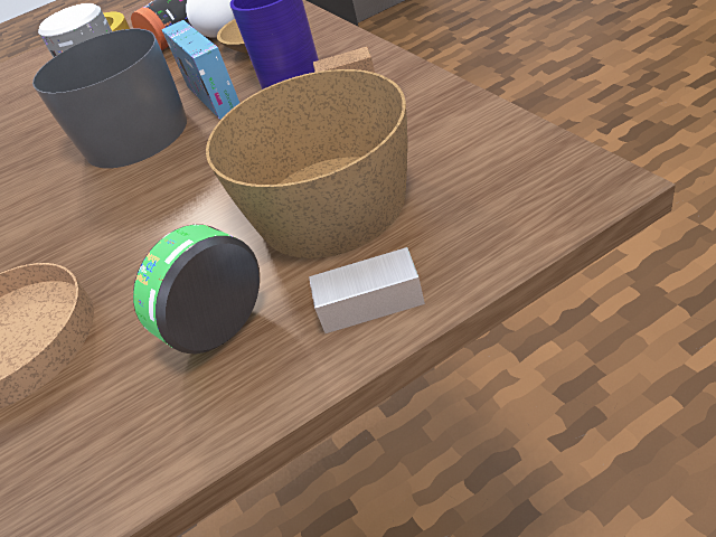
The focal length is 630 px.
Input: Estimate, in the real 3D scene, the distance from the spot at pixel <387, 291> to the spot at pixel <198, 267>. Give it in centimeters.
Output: 12 centimeters
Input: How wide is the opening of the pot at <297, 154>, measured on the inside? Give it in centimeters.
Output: 15 centimeters
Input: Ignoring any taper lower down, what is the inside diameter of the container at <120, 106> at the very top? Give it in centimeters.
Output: 13 centimeters
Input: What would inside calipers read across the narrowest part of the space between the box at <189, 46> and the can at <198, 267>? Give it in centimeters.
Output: 28 centimeters
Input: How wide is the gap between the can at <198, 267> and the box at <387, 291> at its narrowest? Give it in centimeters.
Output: 4 centimeters
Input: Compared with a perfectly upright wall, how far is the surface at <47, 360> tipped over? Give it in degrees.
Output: 1 deg
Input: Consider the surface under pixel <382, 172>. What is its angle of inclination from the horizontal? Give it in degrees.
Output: 82 deg
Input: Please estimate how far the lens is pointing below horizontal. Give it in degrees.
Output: 43 deg
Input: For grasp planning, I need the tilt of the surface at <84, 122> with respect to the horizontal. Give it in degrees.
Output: 87 deg
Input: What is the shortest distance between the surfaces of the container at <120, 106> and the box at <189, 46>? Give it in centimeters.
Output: 2 centimeters
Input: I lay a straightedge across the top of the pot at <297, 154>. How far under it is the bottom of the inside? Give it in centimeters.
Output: 8 centimeters
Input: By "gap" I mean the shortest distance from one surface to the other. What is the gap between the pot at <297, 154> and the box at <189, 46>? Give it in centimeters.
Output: 15 centimeters
